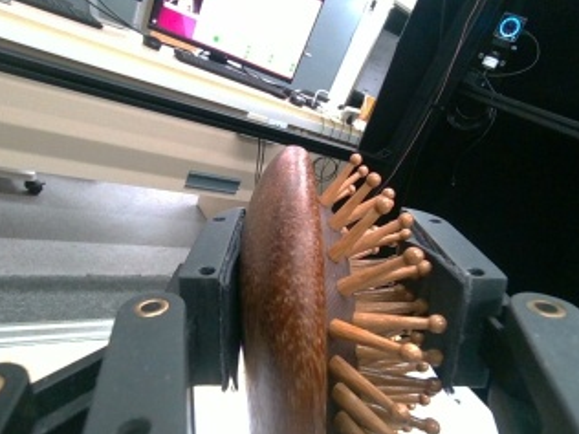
How far away does point x=517, y=176 sit from the point where this was shot? Along the camera's viewing axis, point x=517, y=176 is 1.24 meters out.
Is point x=394, y=304 more remote from the camera than point x=79, y=61? no
I'm trying to figure out how much farther back point x=101, y=147 is than point x=59, y=407. Any idea? In this image, point x=101, y=147 is behind point x=59, y=407 by roughly 1.15 meters.
